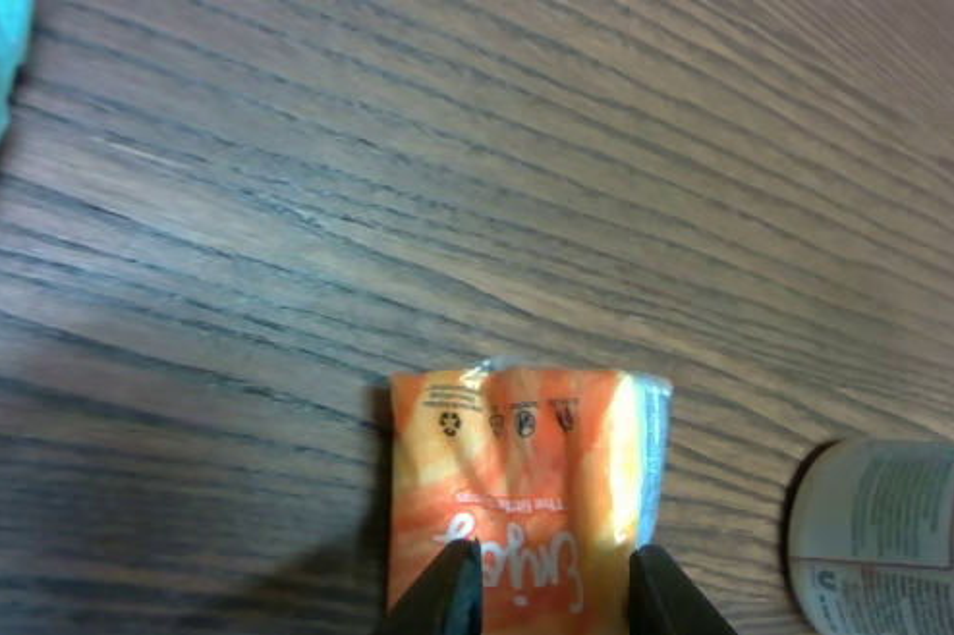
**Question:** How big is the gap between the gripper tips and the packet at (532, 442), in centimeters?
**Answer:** 2.1 centimeters.

